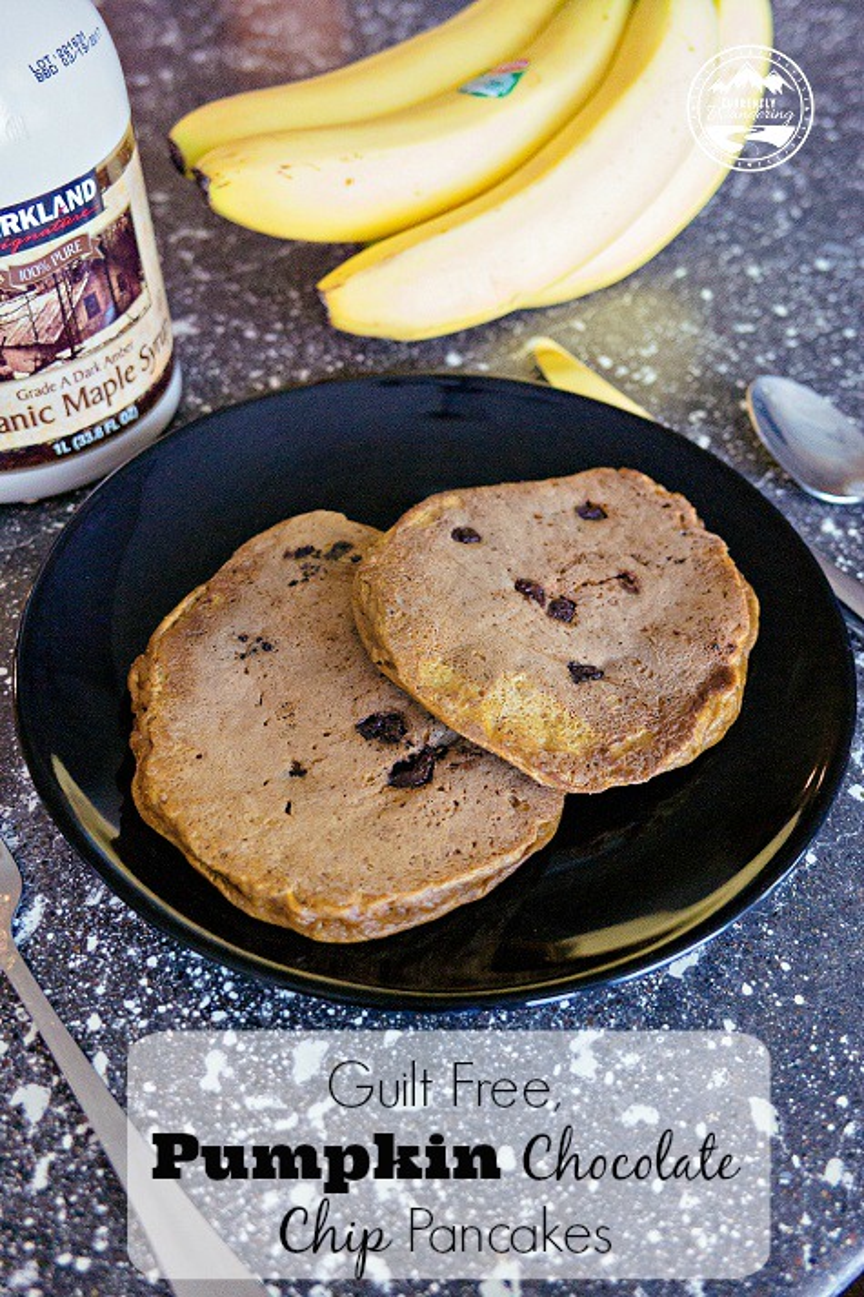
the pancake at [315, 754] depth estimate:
19.9 in
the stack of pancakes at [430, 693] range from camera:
19.9 in
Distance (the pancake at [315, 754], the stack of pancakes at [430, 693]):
1.4 in
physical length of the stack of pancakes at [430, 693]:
7.1 in
